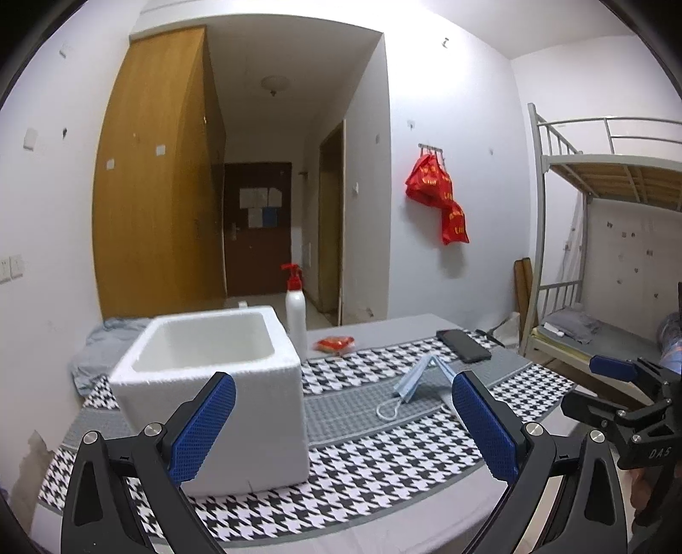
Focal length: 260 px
The extra depth of the spot at (484, 269) over the spot at (566, 313) is 0.57 m.
The spot at (279, 293) sits 3.96 m from the camera.
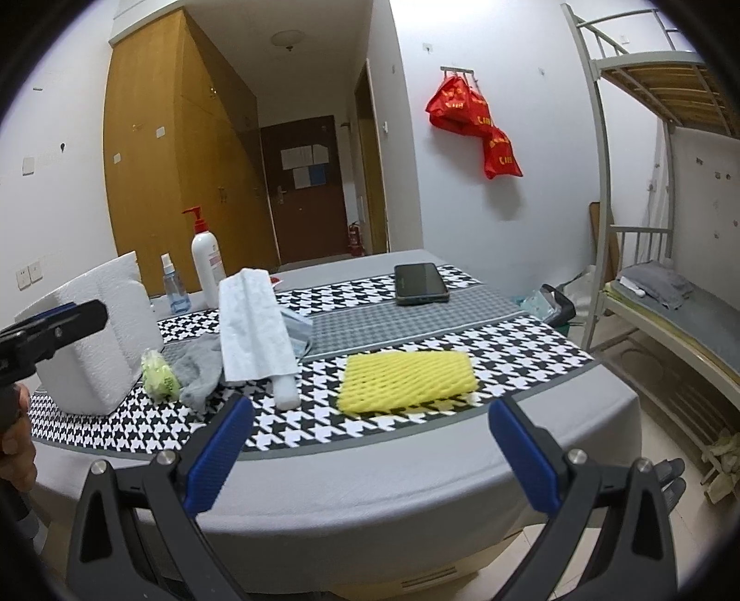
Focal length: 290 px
The extra depth of the spot at (305, 167) over the spot at (517, 493) is 3.33 m.
The spot at (593, 221) sits 1.53 m from the camera.
